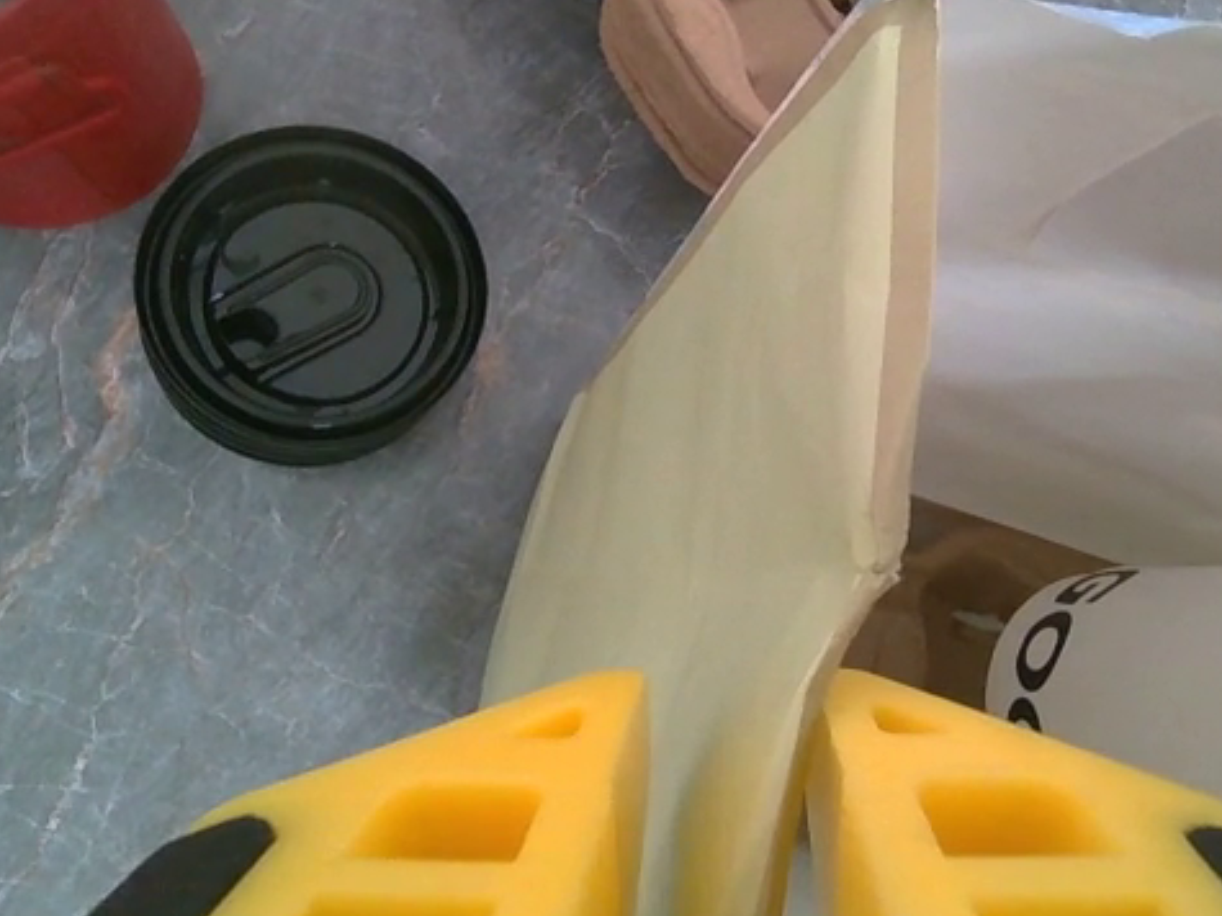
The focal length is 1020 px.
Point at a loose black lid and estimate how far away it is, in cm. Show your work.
Position in the image: (310, 292)
Opposite edges: (135, 295), (487, 295)
Size in pixels = 487 - 135 = 352 px
Real size ≈ 9.0 cm
Depth = focal length * real size / size in pixels = 1020 * 9.0 / 352 = 26.1 cm
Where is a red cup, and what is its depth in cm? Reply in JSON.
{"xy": [19, 29], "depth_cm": 22.0}
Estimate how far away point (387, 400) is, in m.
0.275
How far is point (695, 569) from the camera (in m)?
0.118
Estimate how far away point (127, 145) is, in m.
0.288
